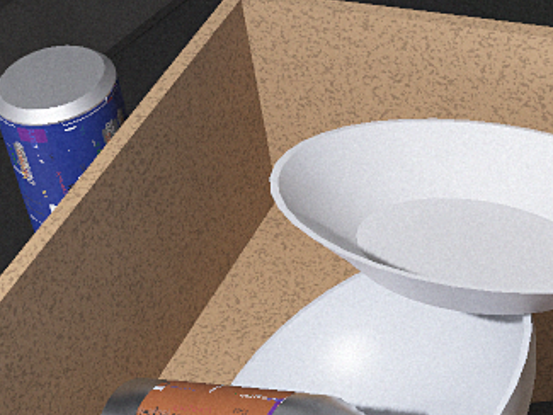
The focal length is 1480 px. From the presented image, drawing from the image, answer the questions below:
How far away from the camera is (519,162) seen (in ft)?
1.963

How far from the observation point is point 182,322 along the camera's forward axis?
2.182ft

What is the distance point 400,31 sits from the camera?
0.635 meters

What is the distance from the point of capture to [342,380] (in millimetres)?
607

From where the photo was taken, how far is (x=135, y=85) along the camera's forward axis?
0.835 m

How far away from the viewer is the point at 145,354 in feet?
2.093

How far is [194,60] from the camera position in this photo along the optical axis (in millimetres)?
632

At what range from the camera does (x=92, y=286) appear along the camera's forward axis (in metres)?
0.587
